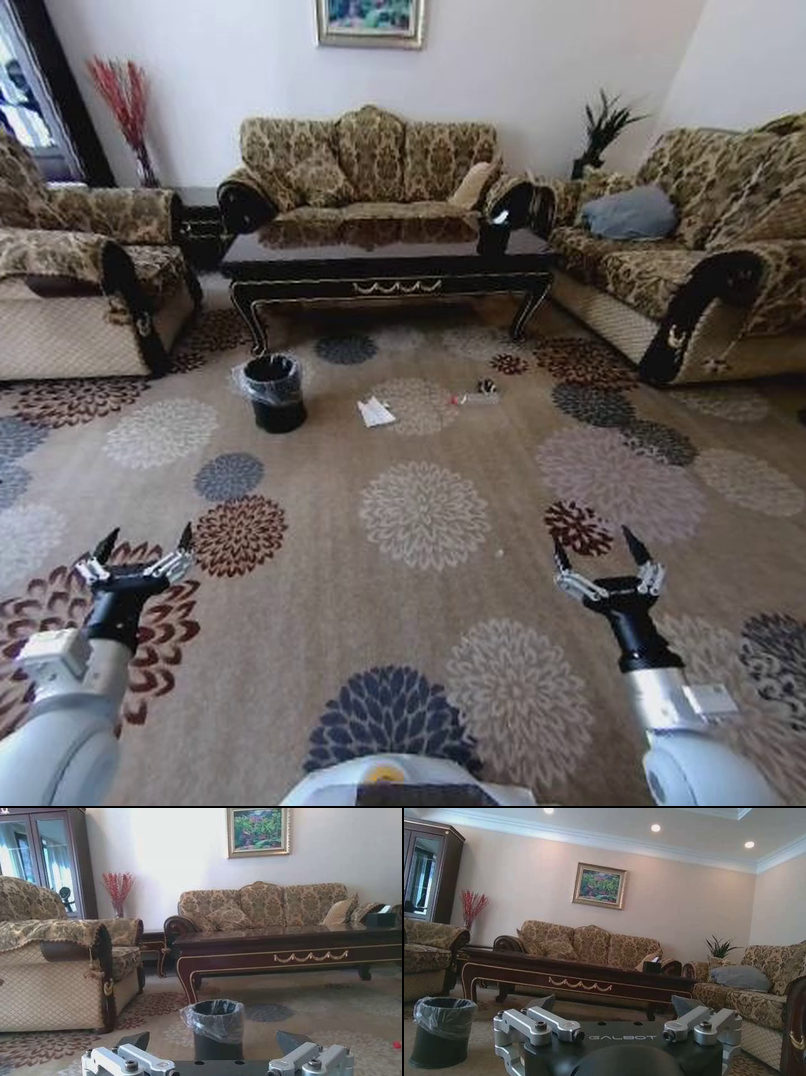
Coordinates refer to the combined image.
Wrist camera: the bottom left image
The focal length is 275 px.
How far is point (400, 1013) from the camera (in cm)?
164.7
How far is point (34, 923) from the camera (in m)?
1.399
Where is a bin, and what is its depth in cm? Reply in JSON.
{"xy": [215, 1028], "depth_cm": 109.9}
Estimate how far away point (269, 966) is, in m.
1.611
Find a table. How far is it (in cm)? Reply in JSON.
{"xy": [302, 945], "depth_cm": 168.4}
